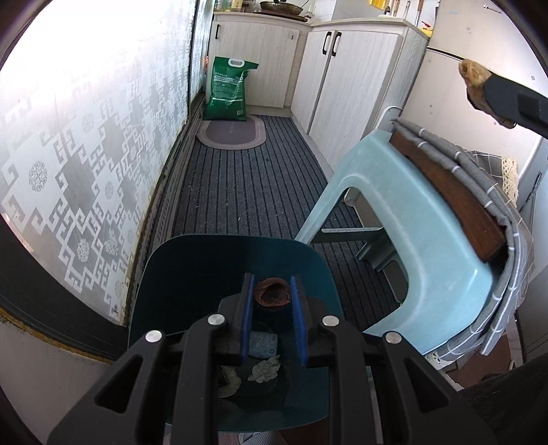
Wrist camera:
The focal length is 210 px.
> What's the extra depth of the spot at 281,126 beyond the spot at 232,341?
44.9 inches.
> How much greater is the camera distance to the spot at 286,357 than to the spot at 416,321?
9.4 inches.
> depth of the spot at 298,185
32.6 inches.
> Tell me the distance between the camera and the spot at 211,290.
13.5 inches.
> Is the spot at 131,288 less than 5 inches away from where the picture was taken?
Nope.
